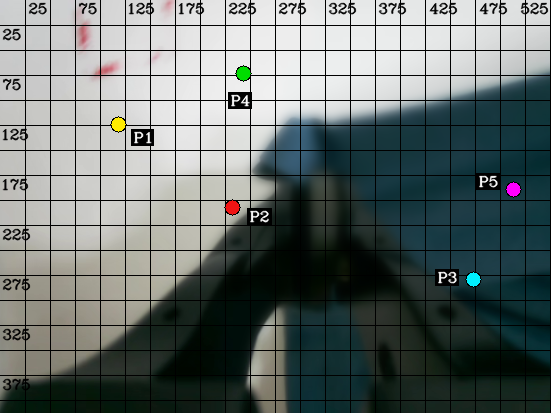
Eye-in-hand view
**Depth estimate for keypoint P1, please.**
0.253 m.

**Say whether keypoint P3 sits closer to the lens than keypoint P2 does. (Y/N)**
Y.

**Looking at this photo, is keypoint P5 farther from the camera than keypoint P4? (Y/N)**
N.

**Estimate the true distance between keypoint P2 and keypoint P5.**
0.160 m.

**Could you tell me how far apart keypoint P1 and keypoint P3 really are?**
0.260 m.

